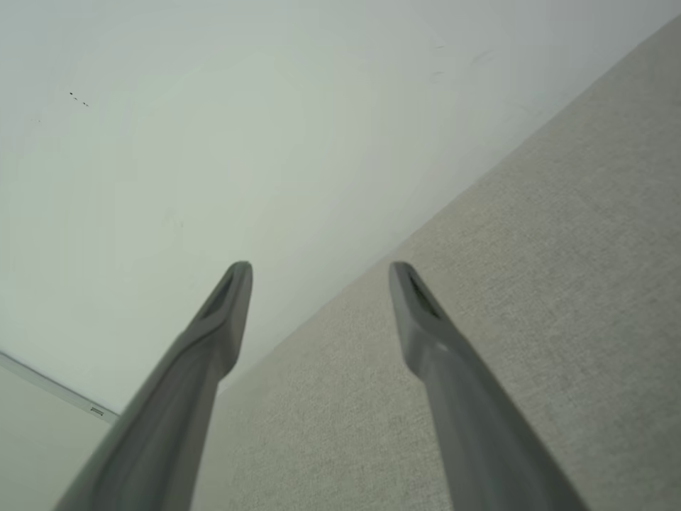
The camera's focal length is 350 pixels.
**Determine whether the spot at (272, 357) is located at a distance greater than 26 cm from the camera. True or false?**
True

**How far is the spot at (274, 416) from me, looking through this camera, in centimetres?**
41.0 cm

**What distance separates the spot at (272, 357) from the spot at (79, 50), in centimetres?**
56.8 cm

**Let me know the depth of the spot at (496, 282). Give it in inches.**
11.0 in

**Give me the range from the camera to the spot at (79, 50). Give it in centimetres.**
49.4 cm

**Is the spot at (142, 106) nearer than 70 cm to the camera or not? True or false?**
True

